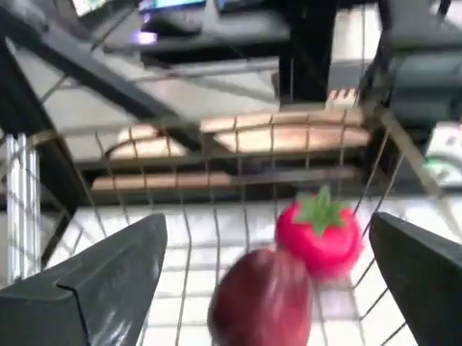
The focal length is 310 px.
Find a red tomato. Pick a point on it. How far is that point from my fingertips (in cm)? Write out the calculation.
Where the fingertips would meet: at (267, 227), depth ≈ 10.9 cm
Red tomato: at (328, 251), depth ≈ 22.7 cm
Ahead = object depth − fingertip depth = 22.7 − 10.9 = 11.8 cm
Right of the fingertips ≈ 5.6 cm
Down from the fingertips ≈ 3.8 cm
Distance = √(ahead² + right² + down²) = √(11.8² + 5.6² + 3.8²) = 13.6 cm
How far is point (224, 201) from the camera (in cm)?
33.8
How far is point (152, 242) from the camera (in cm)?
9.3
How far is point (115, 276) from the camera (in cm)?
7.2
